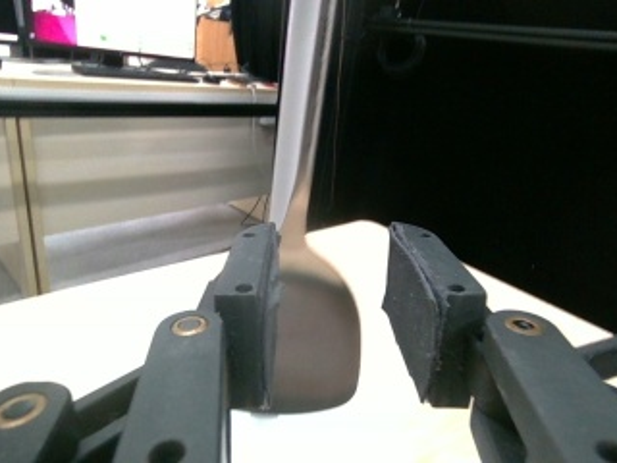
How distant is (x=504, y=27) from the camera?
109.6cm

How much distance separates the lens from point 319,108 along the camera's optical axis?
0.632ft

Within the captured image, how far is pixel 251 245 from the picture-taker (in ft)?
0.305

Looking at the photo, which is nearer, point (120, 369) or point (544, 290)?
point (120, 369)

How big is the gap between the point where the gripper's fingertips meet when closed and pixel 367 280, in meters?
0.431

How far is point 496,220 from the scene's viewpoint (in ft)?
4.092

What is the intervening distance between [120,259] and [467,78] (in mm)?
1449

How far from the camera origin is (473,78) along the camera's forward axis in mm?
1219

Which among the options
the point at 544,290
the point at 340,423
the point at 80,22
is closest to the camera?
the point at 340,423

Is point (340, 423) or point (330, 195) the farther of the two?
point (330, 195)

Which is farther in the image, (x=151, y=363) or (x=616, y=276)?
(x=616, y=276)

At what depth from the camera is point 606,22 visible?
97.6cm

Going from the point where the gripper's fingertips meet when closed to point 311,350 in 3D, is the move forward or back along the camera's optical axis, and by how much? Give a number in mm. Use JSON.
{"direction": "forward", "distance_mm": 58}

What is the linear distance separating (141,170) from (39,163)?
339 mm

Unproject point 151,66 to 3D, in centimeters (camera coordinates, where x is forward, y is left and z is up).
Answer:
(166.3, 63.6, 66.6)

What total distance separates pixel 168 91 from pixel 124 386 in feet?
4.992

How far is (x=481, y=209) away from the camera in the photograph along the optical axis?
50.22 inches

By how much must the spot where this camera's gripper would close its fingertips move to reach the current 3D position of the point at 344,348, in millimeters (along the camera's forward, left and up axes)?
(58, -9, -40)

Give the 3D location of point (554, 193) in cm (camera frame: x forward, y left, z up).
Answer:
(112.4, -64.9, 10.0)

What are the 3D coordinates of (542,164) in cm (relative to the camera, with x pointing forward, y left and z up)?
(113.2, -62.3, 17.7)

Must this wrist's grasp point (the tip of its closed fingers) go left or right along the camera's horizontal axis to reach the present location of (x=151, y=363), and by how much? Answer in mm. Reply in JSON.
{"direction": "left", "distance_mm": 28}

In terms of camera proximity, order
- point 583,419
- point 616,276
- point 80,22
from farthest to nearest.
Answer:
point 80,22, point 616,276, point 583,419

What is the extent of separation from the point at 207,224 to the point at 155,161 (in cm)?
60.2

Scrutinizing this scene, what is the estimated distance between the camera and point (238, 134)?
1.766 metres

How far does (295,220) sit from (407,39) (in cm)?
134.1

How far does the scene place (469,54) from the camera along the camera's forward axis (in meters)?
1.212

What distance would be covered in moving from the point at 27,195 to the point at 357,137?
1104 millimetres
